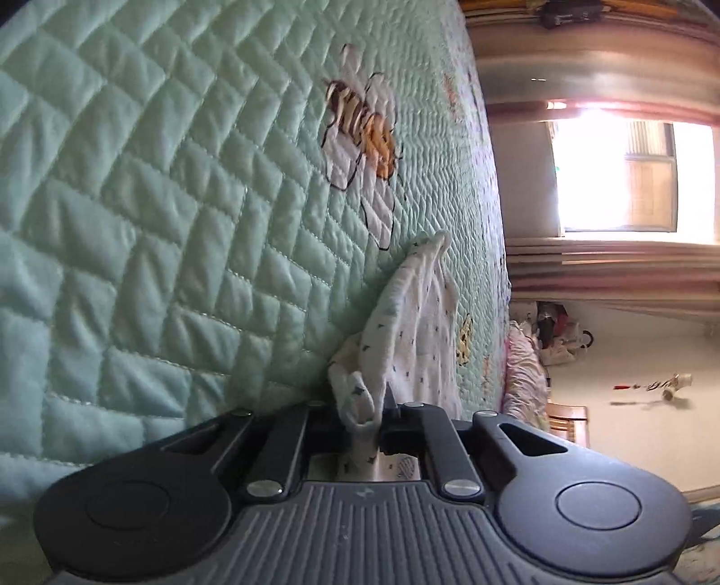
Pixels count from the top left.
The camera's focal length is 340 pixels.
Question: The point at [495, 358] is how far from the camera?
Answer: roughly 0.967 m

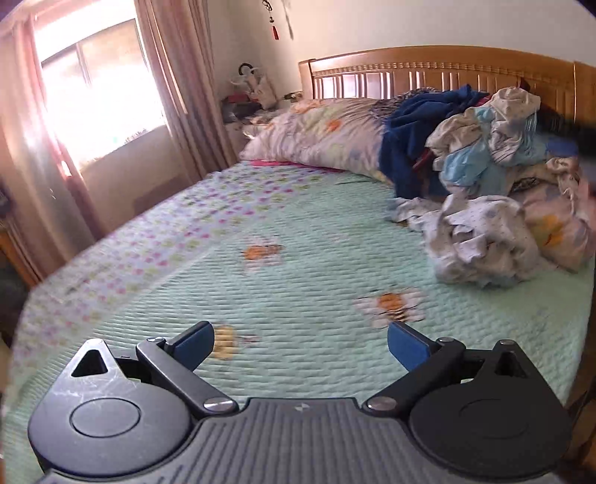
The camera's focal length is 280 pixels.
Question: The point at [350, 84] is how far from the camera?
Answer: roughly 1.397 m

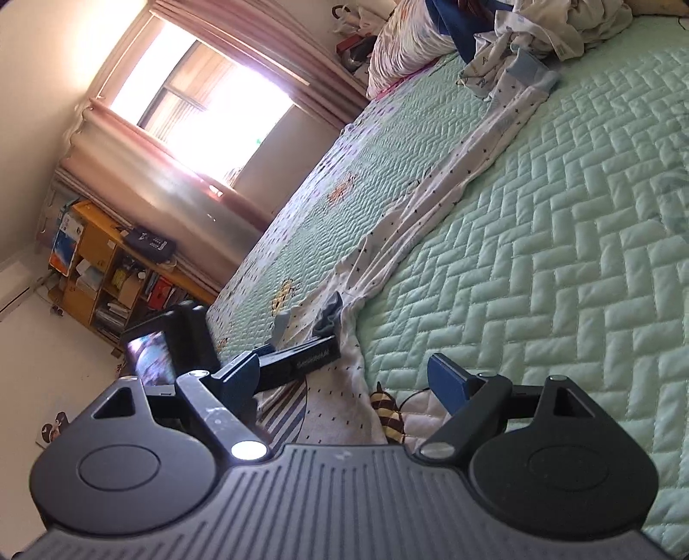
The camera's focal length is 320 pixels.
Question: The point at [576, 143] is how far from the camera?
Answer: roughly 0.183 m

